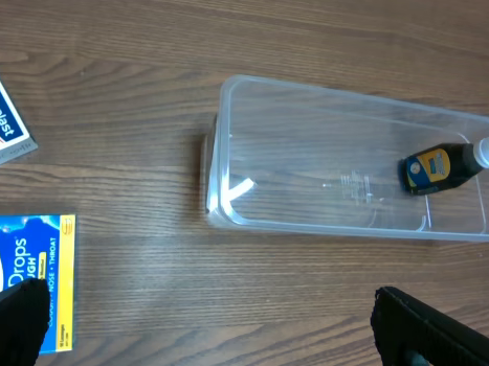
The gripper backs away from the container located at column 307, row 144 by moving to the left.
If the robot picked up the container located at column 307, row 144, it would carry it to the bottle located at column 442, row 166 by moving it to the right in the frame.
